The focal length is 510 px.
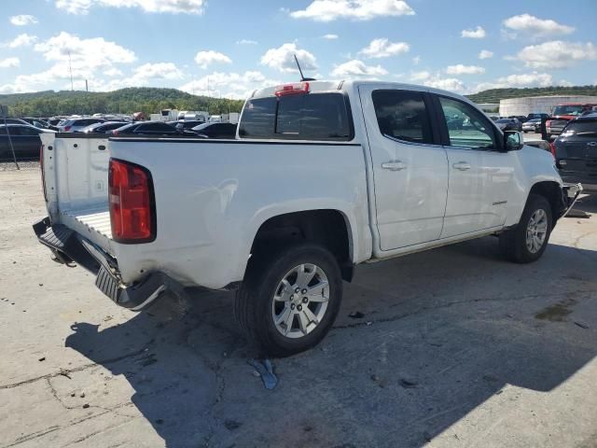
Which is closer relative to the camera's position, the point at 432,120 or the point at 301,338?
the point at 301,338

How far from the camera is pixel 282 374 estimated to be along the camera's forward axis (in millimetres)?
3512

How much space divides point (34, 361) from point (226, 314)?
5.07 ft

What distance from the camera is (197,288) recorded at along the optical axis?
338 centimetres

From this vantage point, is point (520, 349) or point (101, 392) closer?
point (101, 392)

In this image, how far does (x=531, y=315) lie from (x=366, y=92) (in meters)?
2.44

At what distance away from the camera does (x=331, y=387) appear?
10.9 ft

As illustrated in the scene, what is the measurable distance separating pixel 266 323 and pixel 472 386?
141 cm

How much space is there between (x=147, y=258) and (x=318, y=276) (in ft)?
4.35

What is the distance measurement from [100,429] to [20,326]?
6.10 feet

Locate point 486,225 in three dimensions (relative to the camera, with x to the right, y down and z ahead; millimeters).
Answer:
(1935, 14, 5297)

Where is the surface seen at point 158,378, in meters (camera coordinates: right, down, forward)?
(-0.94, 1.04, 3.46)

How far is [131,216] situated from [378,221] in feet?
6.51

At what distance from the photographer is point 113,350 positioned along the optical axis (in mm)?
3873

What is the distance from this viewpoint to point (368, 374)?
3.50m

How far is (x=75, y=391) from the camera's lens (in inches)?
129

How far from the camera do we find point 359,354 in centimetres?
380

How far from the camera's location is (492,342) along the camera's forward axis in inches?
158

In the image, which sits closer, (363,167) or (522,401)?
(522,401)

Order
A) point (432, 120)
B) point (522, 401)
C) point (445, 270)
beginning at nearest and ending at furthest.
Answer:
point (522, 401)
point (432, 120)
point (445, 270)

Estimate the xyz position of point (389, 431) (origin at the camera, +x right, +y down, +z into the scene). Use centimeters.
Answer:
(51, 116, 288)

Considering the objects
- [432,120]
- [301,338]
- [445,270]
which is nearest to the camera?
[301,338]

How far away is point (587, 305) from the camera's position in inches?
190
